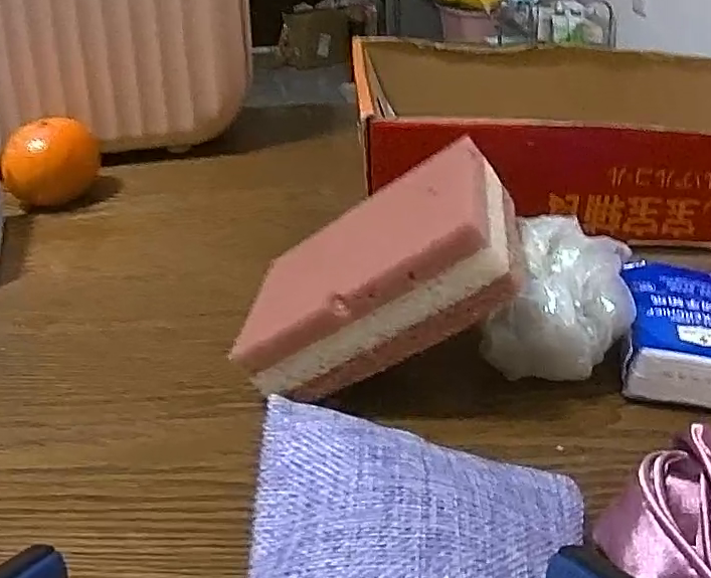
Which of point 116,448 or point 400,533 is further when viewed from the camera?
point 116,448

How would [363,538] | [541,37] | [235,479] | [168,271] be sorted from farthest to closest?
1. [541,37]
2. [168,271]
3. [235,479]
4. [363,538]

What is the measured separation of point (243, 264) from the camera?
37.3 centimetres

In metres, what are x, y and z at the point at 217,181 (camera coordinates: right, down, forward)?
(-0.088, -0.070, 0.478)

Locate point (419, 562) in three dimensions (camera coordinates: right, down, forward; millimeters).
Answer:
(14, 57, 150)

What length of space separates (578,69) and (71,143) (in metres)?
0.374

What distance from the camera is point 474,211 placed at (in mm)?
229

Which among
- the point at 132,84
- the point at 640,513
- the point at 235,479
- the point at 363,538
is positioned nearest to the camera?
the point at 363,538

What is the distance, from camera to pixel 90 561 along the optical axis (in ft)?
0.677

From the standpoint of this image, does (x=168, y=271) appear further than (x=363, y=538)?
Yes

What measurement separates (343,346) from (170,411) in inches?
2.89

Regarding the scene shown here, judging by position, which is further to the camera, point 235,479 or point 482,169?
point 482,169

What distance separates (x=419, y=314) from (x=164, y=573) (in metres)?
0.112

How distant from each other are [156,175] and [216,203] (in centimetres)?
7.6

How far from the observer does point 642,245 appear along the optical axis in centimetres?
38.0

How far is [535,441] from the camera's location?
253 millimetres

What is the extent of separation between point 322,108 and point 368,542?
1.672 feet

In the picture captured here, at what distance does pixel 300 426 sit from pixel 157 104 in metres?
0.363

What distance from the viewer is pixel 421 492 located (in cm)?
17.2

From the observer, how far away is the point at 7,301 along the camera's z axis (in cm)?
35.1

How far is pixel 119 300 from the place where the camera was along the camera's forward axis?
1.136ft

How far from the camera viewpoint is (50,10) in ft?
1.495

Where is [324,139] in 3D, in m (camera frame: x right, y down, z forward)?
(-0.022, -0.110, 0.546)
